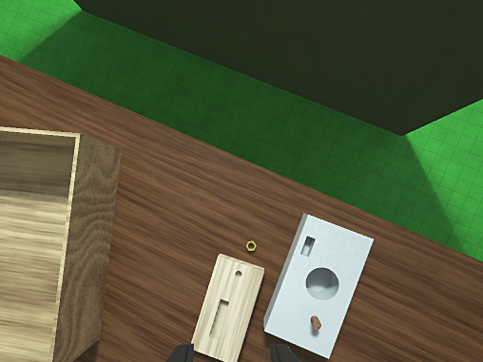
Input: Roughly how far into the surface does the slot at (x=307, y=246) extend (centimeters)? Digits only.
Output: 1.3
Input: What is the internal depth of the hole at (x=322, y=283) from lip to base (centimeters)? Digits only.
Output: 3.0
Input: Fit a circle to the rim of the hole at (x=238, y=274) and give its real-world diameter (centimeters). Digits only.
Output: 0.7
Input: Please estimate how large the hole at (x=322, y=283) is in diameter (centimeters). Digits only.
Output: 3.1
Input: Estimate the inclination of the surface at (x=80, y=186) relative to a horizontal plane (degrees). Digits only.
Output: 90
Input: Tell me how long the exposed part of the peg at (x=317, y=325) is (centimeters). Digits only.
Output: 1.3
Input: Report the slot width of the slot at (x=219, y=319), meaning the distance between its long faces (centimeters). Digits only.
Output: 1.0
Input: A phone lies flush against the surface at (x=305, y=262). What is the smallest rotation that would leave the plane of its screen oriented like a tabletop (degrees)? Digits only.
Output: 0
